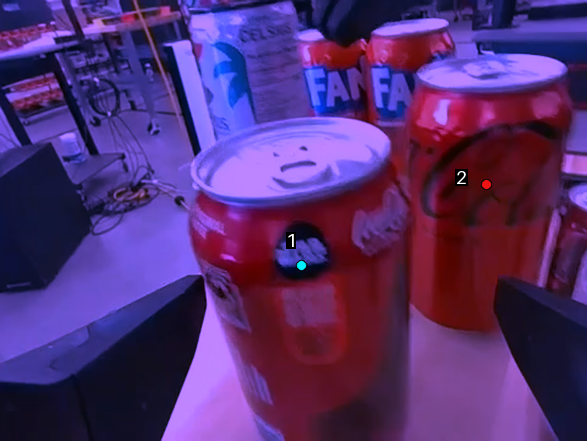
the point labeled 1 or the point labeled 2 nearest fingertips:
point labeled 1
